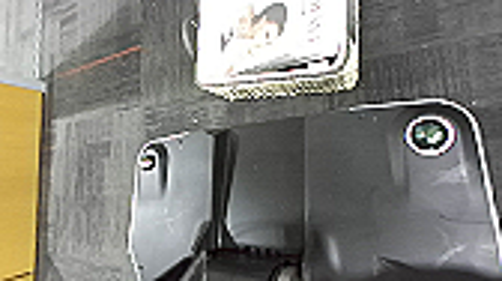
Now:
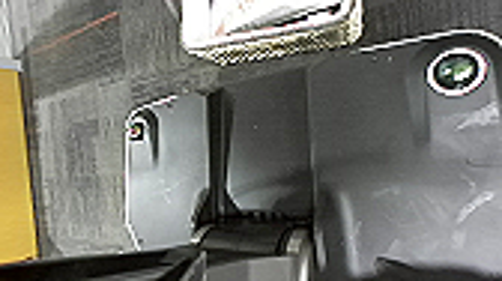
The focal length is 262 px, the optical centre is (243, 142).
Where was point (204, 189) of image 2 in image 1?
[205, 222]
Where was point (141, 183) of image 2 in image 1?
[147, 211]
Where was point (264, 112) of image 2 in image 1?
[265, 153]
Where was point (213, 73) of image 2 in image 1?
[222, 106]
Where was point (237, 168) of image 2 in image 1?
[237, 205]
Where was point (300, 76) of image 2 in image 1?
[299, 124]
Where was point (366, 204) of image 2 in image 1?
[351, 248]
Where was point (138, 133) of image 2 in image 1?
[149, 164]
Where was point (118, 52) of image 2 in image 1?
[136, 82]
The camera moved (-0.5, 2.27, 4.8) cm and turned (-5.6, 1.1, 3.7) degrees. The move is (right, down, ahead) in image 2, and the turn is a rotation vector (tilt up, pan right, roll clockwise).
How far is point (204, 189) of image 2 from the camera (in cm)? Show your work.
Match in image 1: (205, 222)
Lens distortion: small
With the camera's turn undone = (205, 222) rotated by (5.6, -1.1, -3.7) degrees = (205, 197)
Parallax in y = 197 - 189 = 8 px, too small to triangulate
Estimated depth ≈ 47.2 cm
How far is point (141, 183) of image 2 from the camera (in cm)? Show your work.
Match in image 1: (147, 211)
Lens distortion: small
With the camera's turn undone = (147, 211) rotated by (5.6, -1.1, -3.7) degrees = (147, 191)
Parallax in y = 191 - 183 = 8 px, too small to triangulate
Estimated depth ≈ 55.1 cm
